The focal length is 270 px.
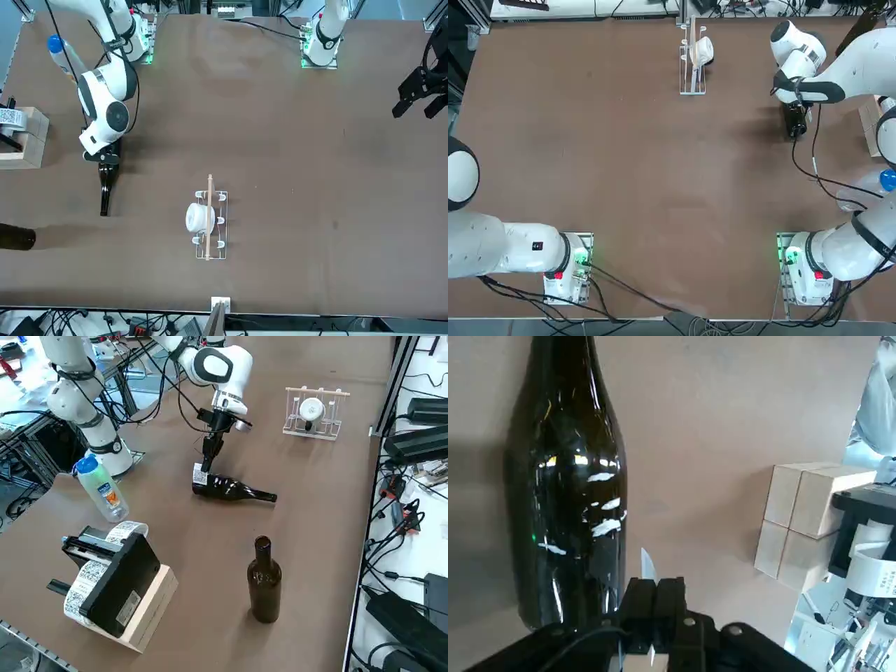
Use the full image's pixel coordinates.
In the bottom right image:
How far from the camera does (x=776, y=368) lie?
38.1 cm

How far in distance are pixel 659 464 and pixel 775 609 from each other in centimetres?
53.4

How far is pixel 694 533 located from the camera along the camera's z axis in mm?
378

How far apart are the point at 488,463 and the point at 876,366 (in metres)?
1.180

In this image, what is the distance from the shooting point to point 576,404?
0.170 metres

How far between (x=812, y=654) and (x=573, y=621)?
2.666 m

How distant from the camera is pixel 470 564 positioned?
0.703ft

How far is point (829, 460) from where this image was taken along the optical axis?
58.9 cm

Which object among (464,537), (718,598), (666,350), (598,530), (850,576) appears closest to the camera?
(598,530)

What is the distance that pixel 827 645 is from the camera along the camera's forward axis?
2.150 metres

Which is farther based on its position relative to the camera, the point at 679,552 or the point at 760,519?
the point at 760,519

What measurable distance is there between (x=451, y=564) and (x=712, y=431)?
0.961 feet

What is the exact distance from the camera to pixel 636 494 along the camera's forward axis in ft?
0.971

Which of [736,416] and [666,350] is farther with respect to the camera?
[736,416]

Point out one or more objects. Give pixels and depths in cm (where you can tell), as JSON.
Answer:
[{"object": "bottle", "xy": [574, 475], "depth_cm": 16.7}, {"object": "label", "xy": [647, 564]}]

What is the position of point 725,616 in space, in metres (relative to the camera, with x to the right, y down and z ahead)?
(0.097, 0.208, 0.509)

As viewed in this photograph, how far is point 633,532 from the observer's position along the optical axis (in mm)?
310

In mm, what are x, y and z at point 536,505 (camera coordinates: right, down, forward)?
(-85, -1, 167)
